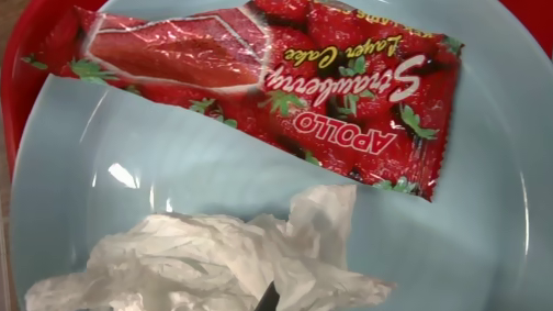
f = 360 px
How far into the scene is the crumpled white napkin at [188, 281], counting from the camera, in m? 0.118m
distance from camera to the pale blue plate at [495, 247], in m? 0.111m
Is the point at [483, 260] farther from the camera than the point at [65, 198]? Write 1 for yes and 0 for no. 0
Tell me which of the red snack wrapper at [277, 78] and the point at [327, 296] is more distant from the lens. the red snack wrapper at [277, 78]
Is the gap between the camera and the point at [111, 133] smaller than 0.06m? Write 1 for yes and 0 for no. 0
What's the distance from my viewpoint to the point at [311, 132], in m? 0.120m
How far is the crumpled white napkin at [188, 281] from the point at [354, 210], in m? 0.062m
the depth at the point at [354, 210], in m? 0.123m
